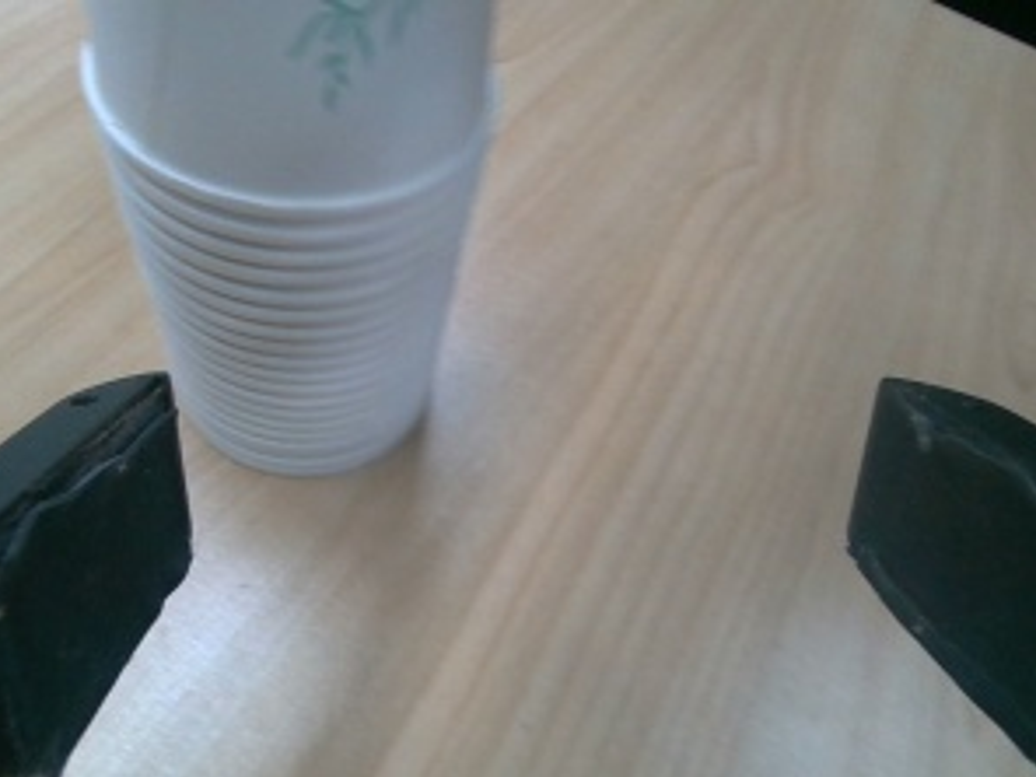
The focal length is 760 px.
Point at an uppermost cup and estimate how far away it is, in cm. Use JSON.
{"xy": [295, 96], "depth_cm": 10.8}
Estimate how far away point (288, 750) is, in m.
0.17
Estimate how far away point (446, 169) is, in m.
0.13
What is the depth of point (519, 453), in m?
0.22
